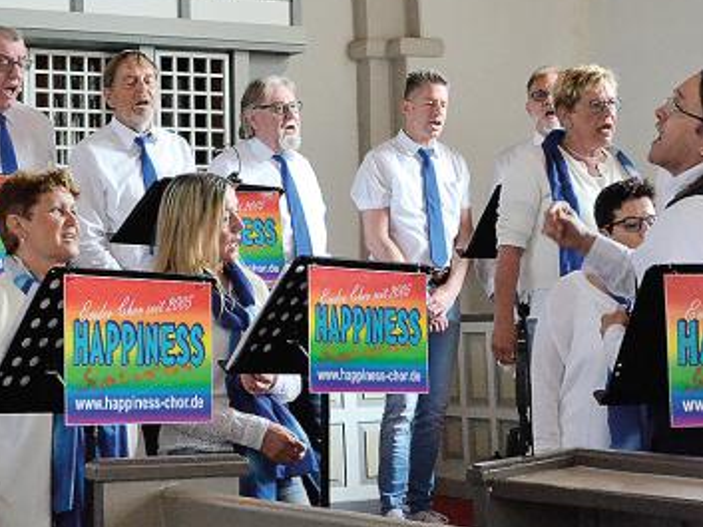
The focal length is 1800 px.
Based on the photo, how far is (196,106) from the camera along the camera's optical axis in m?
7.79

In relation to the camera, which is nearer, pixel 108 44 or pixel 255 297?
pixel 255 297

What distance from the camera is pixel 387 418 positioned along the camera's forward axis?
664cm

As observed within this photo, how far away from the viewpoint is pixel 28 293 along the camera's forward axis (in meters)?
4.08

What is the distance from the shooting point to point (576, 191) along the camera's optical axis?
6255mm

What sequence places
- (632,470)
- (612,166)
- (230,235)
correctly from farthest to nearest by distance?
(612,166) > (230,235) > (632,470)

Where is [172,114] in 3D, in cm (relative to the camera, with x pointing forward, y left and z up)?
(761, 75, 63)

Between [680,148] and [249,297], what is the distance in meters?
1.20

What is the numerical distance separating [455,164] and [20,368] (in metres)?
3.98

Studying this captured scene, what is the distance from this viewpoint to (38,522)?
3851mm

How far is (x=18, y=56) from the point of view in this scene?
662 centimetres

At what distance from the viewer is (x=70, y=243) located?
4.13 metres

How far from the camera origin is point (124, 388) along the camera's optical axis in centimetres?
375

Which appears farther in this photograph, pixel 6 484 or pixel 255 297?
pixel 255 297

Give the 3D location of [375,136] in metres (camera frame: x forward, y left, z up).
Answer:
(9.07, -0.12, 0.64)

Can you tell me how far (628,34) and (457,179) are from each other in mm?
2245

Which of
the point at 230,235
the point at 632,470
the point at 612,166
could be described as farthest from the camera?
the point at 612,166

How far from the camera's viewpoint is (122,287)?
12.3 ft

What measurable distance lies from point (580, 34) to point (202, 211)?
5581 millimetres

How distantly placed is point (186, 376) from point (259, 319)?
35cm

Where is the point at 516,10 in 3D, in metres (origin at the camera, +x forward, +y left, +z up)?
(9.27, -0.86, 1.31)

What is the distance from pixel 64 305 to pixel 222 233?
0.64 meters

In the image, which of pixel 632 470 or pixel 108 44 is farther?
pixel 108 44
